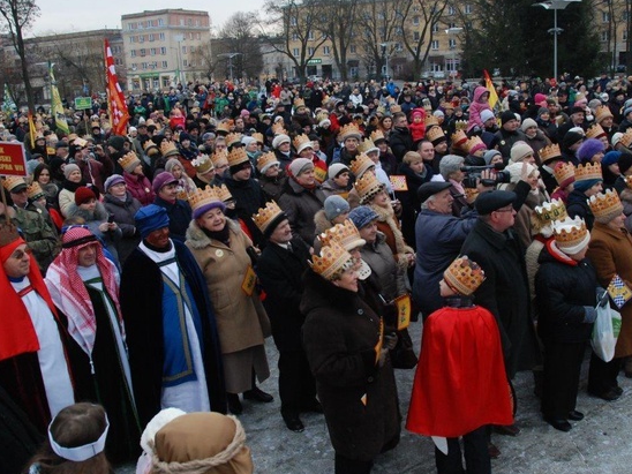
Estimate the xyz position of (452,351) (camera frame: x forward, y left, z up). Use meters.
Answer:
(3.96, -0.88, -0.73)

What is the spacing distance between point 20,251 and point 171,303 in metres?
1.09

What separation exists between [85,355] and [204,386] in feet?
3.00

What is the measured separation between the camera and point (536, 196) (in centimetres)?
606

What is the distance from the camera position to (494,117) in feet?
41.1

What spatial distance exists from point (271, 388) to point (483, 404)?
2551 mm

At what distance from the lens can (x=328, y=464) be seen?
4721 millimetres

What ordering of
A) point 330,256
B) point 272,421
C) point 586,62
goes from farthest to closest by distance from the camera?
point 586,62 > point 272,421 > point 330,256

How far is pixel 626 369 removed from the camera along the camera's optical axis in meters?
5.67

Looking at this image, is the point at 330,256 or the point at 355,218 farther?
the point at 355,218

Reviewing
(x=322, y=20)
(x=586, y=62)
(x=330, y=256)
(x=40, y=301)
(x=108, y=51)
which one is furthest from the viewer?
(x=322, y=20)

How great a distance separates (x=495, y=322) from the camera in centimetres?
408

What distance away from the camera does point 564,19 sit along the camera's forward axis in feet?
95.5

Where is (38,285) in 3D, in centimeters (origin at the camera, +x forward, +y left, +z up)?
(441, 192, -33)

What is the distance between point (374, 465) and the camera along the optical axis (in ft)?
15.3

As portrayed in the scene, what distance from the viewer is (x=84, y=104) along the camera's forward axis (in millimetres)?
22655

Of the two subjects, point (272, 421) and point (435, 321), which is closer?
point (435, 321)

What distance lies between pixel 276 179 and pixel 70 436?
615 cm

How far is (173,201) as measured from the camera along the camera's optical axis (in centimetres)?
694

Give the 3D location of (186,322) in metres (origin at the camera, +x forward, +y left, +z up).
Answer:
(4.79, 0.98, -0.65)

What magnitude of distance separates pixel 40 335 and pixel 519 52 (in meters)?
30.0

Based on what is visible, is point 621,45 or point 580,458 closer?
point 580,458

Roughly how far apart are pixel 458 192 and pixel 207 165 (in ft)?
12.7
